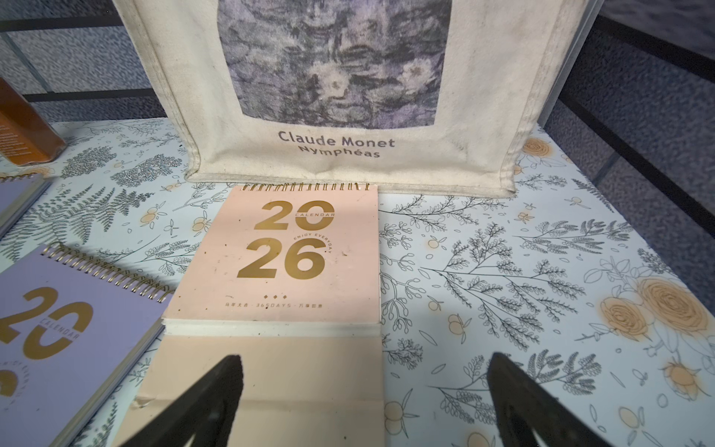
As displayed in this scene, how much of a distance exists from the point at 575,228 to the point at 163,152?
1.573 feet

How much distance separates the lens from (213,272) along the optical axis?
0.199 meters

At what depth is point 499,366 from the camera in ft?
0.315

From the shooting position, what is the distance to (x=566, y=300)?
7.31 inches

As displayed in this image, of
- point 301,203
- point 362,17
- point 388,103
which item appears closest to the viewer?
point 362,17

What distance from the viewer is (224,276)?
19.6 cm

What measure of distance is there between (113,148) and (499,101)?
47.5 centimetres

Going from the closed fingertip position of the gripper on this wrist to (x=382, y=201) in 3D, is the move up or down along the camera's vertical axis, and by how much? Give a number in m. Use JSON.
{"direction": "up", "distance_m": 0.074}

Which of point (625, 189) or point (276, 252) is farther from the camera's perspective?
point (625, 189)

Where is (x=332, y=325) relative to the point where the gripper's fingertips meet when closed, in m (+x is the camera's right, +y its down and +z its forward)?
(-0.020, 0.015, 0.080)

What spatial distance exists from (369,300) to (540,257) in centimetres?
14.8

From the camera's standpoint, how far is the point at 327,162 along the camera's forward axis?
279 mm

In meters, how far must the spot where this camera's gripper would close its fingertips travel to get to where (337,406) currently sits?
0.075

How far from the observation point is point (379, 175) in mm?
281

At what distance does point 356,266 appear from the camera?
20.1 cm

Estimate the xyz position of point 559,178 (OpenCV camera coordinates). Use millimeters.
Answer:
(215, -47, 270)

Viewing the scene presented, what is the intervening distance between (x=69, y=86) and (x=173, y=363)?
0.503m

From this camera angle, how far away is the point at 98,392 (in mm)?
159

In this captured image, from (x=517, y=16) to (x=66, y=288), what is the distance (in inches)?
15.64

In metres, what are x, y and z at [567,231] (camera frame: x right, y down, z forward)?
(0.187, 0.005, 0.226)

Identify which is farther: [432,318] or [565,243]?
[565,243]

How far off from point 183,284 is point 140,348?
4.5cm

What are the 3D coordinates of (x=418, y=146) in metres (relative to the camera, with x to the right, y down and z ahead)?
(0.057, -0.074, 0.250)

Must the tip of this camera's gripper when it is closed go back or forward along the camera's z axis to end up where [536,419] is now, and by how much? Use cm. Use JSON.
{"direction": "back", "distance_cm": 2.3}

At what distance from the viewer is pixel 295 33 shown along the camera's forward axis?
0.188 metres

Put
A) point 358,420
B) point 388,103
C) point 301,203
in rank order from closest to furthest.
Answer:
point 358,420
point 388,103
point 301,203

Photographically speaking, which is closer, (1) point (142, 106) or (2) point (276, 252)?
(2) point (276, 252)
